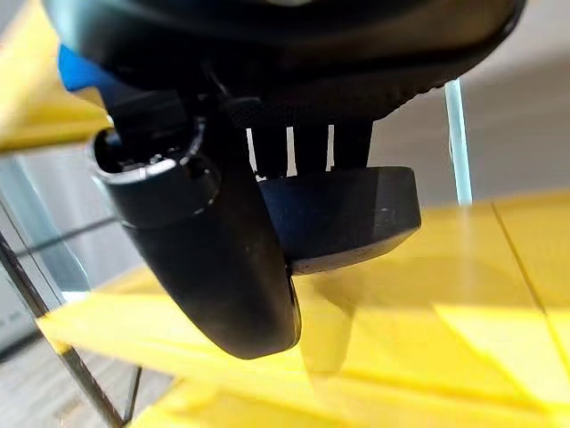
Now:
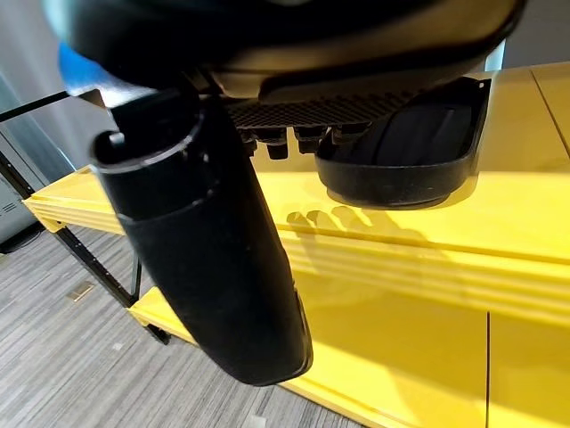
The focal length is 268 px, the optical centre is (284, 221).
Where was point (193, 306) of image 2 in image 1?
on the gripper
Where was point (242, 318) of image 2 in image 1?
on the gripper
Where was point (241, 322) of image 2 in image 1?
on the gripper
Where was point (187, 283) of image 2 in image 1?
on the gripper
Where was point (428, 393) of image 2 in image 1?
out of view
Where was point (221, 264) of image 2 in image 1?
on the gripper
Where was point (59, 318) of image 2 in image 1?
out of view
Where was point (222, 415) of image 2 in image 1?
out of view
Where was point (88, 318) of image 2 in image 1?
out of view
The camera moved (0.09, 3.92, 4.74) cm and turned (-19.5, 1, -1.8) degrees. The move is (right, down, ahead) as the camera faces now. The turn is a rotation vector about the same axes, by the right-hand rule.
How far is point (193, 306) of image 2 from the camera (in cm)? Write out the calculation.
In image 1: it moves with the camera, so can't triangulate
Depth ≈ 6.7 cm
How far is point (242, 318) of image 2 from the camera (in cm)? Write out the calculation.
In image 1: it moves with the camera, so can't triangulate
Depth ≈ 6.9 cm
